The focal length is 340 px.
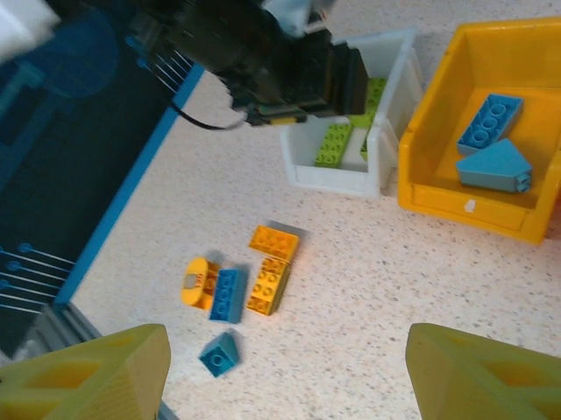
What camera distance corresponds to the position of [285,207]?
451 millimetres

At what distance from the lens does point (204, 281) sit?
432 mm

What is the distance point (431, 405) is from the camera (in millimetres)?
79

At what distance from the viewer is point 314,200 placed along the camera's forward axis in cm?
43.1

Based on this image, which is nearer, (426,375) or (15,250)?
(426,375)

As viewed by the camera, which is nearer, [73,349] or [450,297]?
[73,349]

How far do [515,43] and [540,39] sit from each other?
0.70 inches

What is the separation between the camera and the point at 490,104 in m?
0.338

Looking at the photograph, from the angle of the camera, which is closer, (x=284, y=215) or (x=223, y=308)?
(x=223, y=308)

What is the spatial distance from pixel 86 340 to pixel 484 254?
23.16 inches

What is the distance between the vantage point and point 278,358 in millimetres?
366

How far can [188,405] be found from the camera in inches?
15.74

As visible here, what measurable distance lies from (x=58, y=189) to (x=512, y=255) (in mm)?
724

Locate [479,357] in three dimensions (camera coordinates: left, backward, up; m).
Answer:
(-0.041, -0.070, -0.030)

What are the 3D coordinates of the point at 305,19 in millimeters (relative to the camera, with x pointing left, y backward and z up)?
(-20, -287, 164)

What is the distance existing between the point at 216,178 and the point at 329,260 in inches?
10.14

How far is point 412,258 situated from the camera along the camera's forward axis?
336 mm
